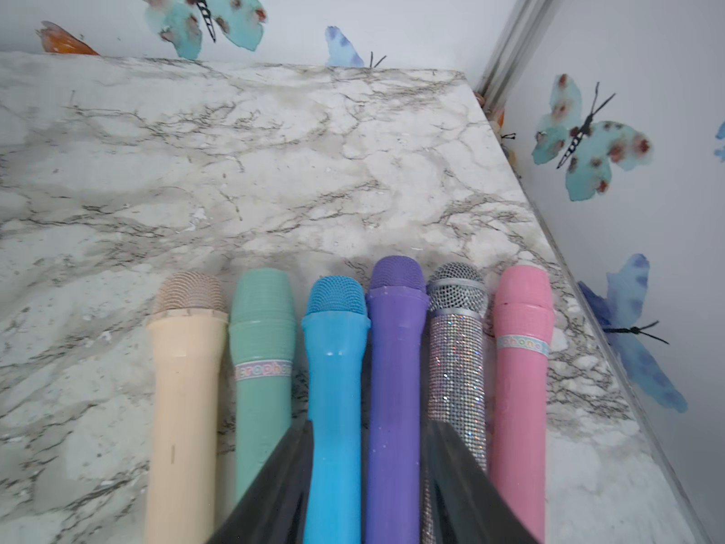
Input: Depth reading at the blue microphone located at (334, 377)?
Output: 19.6 centimetres
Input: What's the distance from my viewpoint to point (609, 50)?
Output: 30.9 centimetres
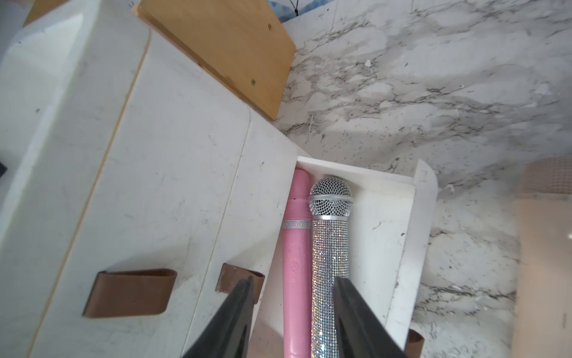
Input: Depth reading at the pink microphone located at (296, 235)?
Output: 23.8 centimetres
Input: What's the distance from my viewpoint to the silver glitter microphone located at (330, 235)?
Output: 21.2 centimetres
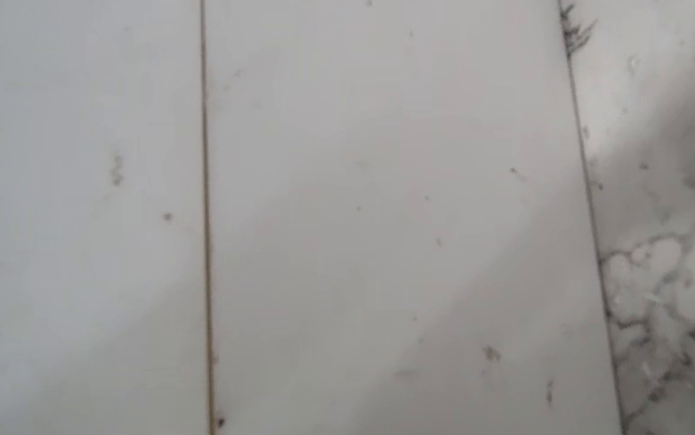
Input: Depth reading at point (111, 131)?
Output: 10.7 centimetres
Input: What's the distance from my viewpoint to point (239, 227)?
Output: 10.6 centimetres
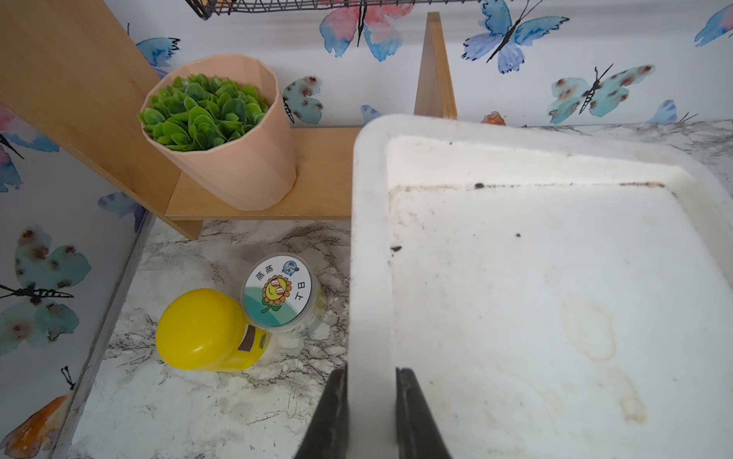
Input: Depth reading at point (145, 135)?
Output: 23.3 centimetres
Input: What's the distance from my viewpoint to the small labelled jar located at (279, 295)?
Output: 28.3 centimetres
